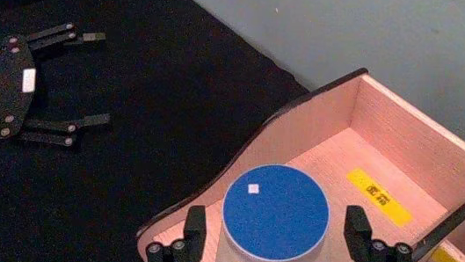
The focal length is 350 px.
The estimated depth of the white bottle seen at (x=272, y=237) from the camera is 14.1 centimetres.
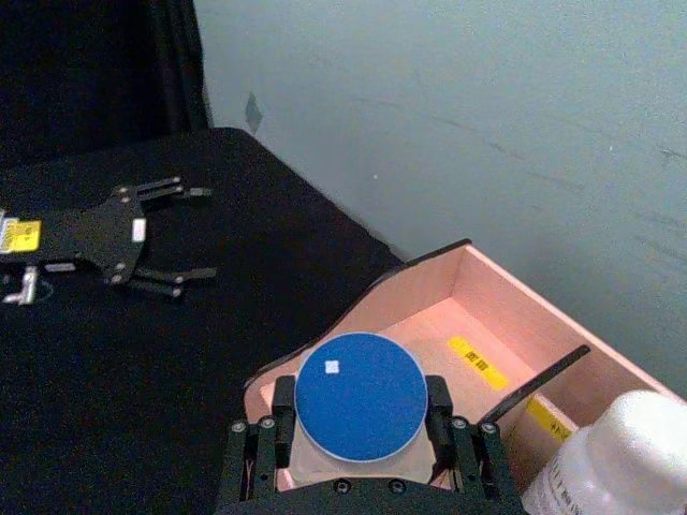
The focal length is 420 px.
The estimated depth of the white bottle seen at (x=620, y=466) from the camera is 14.9 centimetres.
